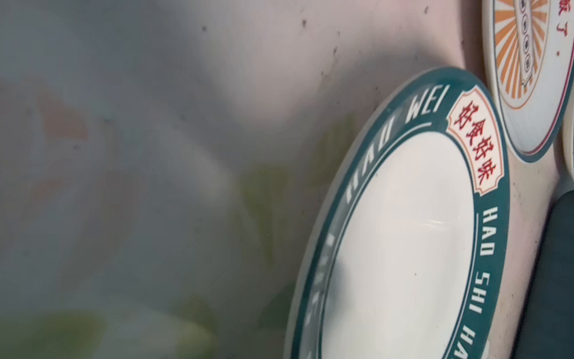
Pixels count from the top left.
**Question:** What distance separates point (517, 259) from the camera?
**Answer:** About 256 mm from the camera.

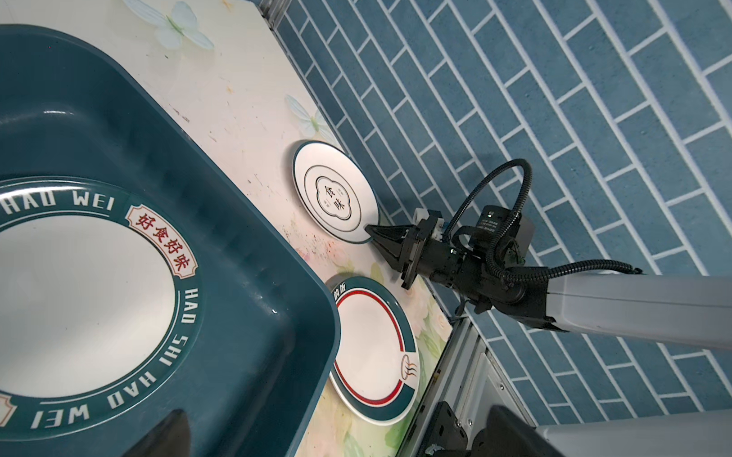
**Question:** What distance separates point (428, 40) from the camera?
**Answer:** About 541 mm from the camera.

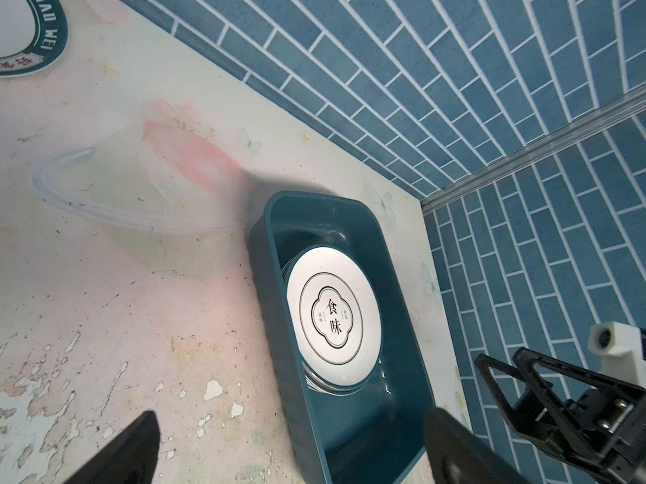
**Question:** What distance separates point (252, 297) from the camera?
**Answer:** About 342 mm from the camera.

